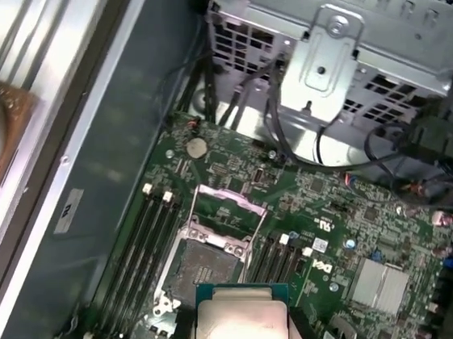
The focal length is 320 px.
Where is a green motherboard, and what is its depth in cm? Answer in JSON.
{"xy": [357, 262], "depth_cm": 30.7}
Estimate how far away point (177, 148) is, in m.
0.32
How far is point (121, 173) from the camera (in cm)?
26.6
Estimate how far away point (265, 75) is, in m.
0.32
